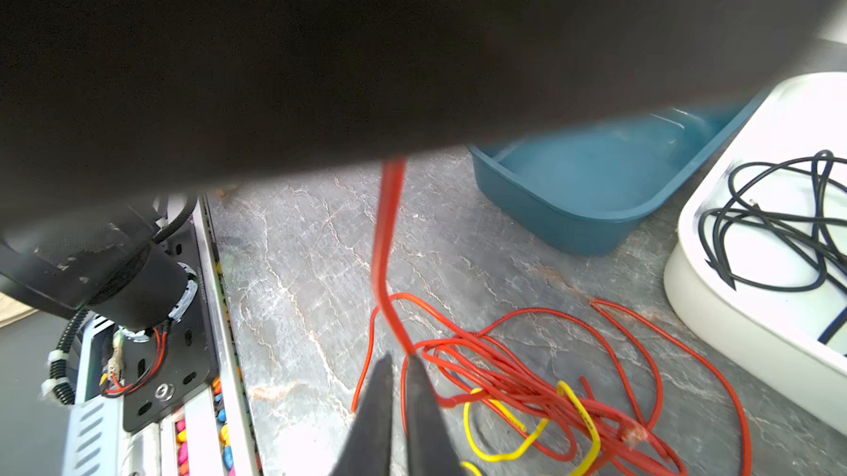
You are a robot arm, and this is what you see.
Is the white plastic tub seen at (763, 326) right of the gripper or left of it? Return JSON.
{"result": "right"}
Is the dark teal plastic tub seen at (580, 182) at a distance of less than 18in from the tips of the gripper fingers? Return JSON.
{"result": true}
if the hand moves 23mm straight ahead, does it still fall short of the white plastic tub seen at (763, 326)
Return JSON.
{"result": true}
